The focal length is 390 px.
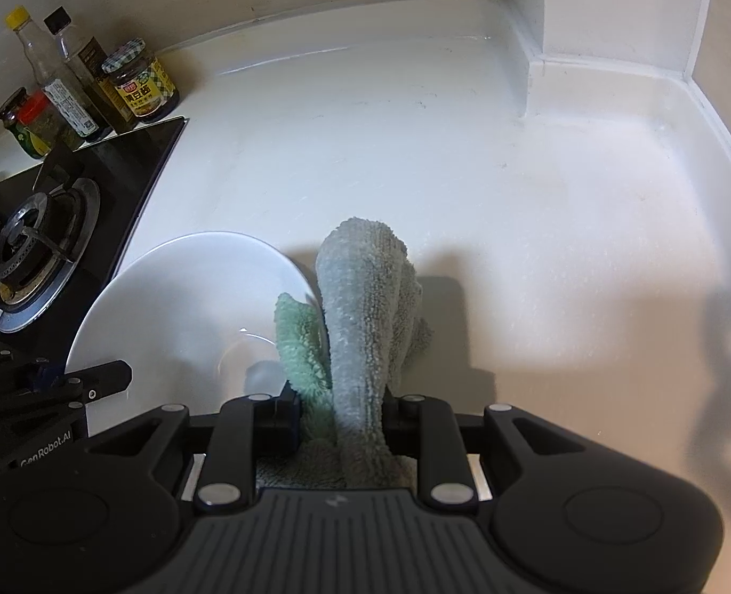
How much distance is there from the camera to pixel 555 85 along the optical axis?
0.256 m

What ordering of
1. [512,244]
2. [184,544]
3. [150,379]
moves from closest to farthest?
[184,544], [150,379], [512,244]

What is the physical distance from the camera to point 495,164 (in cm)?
26.9

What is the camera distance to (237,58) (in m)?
0.389

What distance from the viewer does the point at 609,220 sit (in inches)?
9.13

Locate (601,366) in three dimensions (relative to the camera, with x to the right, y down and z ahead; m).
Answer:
(0.137, 0.041, 0.195)

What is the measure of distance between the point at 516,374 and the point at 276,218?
198 millimetres

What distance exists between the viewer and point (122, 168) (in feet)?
1.171

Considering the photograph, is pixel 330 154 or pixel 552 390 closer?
pixel 552 390

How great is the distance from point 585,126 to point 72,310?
472mm

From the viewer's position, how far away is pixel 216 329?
0.197m

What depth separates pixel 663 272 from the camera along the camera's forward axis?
20.8 centimetres

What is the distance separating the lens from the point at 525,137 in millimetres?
275

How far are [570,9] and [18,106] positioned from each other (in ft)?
2.266

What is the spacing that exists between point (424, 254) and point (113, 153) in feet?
1.276

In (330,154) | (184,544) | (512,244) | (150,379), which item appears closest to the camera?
(184,544)

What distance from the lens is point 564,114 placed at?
27.6 cm

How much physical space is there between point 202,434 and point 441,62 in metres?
0.381

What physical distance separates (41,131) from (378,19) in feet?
1.570

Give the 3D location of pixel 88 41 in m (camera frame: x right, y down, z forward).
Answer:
(-0.321, -0.303, 0.303)

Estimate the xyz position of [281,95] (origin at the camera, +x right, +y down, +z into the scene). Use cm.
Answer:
(-8.2, -20.5, 35.6)

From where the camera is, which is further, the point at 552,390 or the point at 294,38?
the point at 294,38

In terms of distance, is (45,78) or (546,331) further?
(45,78)
